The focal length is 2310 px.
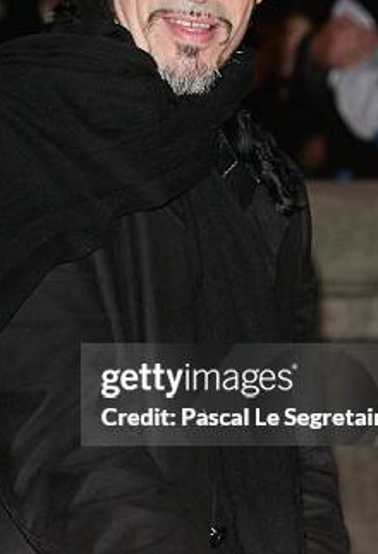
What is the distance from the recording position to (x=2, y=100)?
348 centimetres

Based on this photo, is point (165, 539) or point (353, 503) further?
point (353, 503)

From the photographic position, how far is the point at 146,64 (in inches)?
141

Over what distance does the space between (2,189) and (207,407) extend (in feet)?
1.47

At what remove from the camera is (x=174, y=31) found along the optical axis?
3.64m

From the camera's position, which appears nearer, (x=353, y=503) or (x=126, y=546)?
(x=126, y=546)

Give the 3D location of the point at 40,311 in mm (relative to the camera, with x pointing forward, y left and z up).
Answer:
(3341, 215, -50)

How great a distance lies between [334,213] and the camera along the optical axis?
654 centimetres

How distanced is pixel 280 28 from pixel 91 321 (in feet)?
17.2

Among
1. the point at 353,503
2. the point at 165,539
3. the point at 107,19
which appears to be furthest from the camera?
the point at 353,503

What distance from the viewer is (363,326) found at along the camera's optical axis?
6.74 m

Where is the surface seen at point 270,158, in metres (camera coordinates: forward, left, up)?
(3.87, -0.14, 0.20)

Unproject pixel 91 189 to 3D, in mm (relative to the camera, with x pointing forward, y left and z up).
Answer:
(3441, 145, 130)

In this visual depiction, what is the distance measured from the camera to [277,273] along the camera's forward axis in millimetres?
3806

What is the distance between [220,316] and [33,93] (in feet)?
1.46

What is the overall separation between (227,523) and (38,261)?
0.51 metres

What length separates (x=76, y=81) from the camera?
139 inches

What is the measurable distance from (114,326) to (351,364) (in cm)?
285

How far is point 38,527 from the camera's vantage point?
3.21 meters

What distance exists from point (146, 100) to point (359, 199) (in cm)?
305

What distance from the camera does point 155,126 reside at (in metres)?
3.55

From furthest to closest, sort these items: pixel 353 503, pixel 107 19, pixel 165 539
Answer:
pixel 353 503 → pixel 107 19 → pixel 165 539

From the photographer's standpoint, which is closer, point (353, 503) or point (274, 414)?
point (274, 414)
